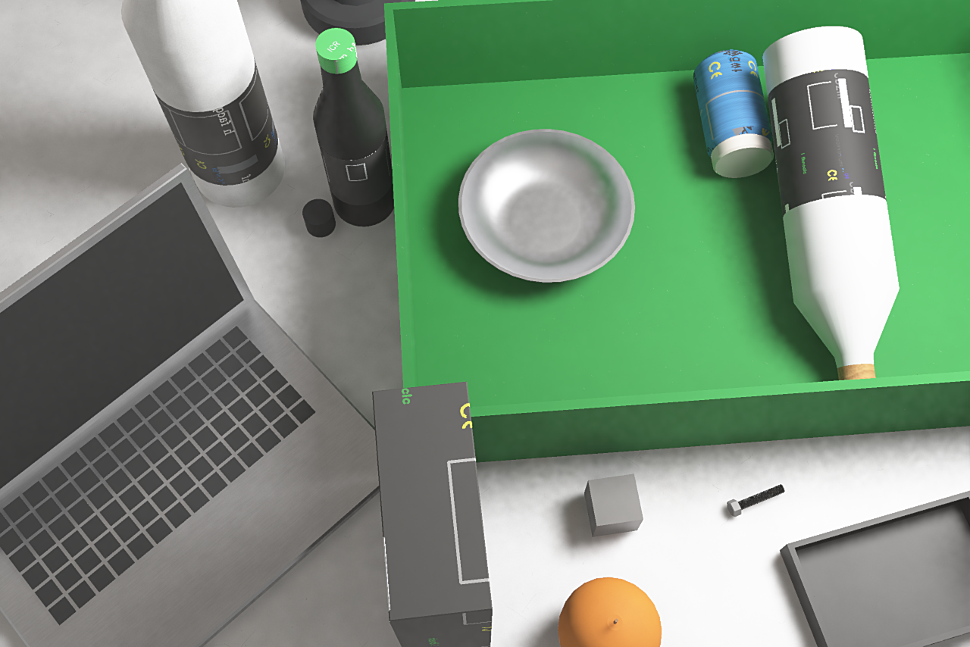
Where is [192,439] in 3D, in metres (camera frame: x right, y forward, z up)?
(-0.250, 0.928, -0.099)

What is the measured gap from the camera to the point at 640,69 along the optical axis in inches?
42.93

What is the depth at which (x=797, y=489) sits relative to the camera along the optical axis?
3.032 ft

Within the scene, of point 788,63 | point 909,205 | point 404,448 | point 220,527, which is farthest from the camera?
point 909,205

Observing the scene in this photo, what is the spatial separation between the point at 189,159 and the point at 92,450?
0.270 m

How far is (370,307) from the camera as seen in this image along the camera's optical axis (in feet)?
3.257

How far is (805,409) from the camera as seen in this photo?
2.855ft

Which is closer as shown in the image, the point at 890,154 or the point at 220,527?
the point at 220,527

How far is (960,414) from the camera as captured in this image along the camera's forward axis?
0.915m

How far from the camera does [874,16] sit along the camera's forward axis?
1.043m

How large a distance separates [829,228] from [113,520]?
2.121 feet

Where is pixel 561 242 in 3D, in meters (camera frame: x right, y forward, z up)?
(0.072, 1.013, 0.076)

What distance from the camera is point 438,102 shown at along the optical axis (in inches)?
42.57

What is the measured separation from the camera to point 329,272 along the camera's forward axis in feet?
3.304

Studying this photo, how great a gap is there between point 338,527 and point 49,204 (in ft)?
1.403

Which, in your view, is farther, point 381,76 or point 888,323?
point 381,76

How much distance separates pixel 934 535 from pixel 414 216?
21.10 inches

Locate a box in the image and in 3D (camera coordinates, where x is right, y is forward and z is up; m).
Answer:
[432,517], at (-0.033, 0.691, -0.124)

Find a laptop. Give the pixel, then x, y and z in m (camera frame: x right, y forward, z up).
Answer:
(159, 436), at (-0.278, 0.929, -0.097)
